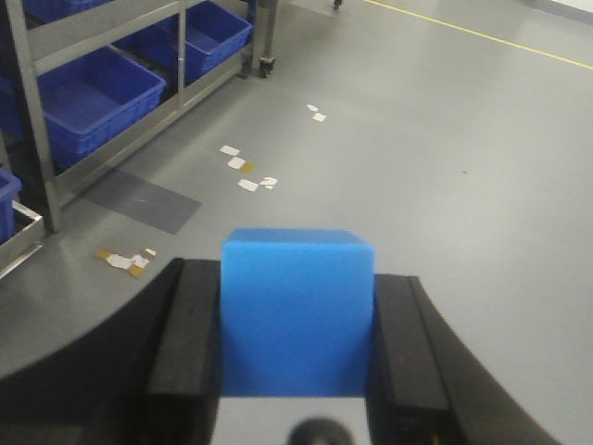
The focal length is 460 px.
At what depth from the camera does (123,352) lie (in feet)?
0.301

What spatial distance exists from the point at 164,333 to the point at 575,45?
4080 millimetres

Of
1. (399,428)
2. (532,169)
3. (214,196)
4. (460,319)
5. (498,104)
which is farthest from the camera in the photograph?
(498,104)

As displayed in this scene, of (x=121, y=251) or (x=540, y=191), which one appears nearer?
(x=121, y=251)

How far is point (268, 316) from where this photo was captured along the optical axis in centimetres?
11.7

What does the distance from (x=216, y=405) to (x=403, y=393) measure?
0.043 metres

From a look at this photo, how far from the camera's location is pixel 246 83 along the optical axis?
2.264 m

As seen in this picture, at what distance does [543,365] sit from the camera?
1197 millimetres

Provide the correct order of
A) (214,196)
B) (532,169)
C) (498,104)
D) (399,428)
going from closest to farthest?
(399,428) < (214,196) < (532,169) < (498,104)

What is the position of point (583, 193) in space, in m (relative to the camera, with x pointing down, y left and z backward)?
(-0.037, -1.183, -1.830)

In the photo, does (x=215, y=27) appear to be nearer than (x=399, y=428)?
No

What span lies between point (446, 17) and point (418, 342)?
3924 mm

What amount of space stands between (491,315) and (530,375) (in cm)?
18.2

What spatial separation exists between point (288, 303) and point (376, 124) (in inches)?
80.55

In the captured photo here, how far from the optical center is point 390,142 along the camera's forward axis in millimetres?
1977

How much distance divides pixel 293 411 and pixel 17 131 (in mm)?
1017

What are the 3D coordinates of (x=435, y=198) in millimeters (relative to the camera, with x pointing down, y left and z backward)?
(-14, -555, -1695)

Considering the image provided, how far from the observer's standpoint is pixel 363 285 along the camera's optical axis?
0.121 metres

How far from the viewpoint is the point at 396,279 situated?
0.422 ft

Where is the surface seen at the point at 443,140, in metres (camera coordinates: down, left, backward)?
(-0.275, -0.703, -2.035)

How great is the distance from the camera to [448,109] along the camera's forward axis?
228.3 centimetres

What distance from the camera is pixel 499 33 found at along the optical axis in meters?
3.363

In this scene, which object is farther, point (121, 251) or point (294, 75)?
point (294, 75)
